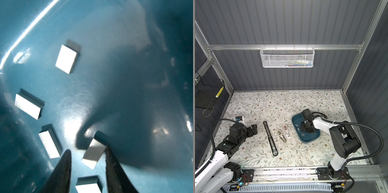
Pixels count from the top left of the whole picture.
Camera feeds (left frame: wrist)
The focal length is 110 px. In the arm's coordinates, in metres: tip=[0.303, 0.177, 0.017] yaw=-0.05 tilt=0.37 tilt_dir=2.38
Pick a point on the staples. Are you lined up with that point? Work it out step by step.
Staples: pixel (93, 154)
Spot straight below the gripper: (87, 155)
Offset right in the image ≈ 0.005 m
Offset up in the image ≈ 0.002 m
Image right, in the arm's axes = (cos(yaw), sin(yaw)) = (cos(-0.05), sin(-0.05)) = (0.999, -0.050)
Image up, in the arm's axes = (-sin(yaw), cos(yaw)) = (0.050, 0.999)
Move = offset right × image right + offset up × image up = 0.005 × (0.999, -0.050) + 0.002 × (0.050, 0.999) = (0.005, 0.002) m
Goal = tip + move = (0.303, 0.177) + (0.005, 0.002) = (0.308, 0.179) m
Length of the move = √(0.005² + 0.002²) = 0.005 m
Lined up (within 0.02 m)? 0.005 < 0.02, so yes
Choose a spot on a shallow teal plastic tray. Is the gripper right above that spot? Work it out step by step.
Shallow teal plastic tray: pixel (106, 93)
Spot straight below the gripper: (87, 155)
Offset right in the image ≈ 0.014 m
Offset up in the image ≈ 0.053 m
Image right, in the arm's axes = (cos(yaw), sin(yaw)) = (cos(-0.05), sin(-0.05)) = (0.999, -0.050)
Image up, in the arm's axes = (-sin(yaw), cos(yaw)) = (0.050, 0.999)
Move = offset right × image right + offset up × image up = 0.014 × (0.999, -0.050) + 0.053 × (0.050, 0.999) = (0.017, 0.052) m
Goal = tip + move = (0.303, 0.177) + (0.017, 0.052) = (0.320, 0.229) m
Length of the move = √(0.017² + 0.052²) = 0.055 m
Lined up (within 0.02 m)? 0.055 ≥ 0.02, so no
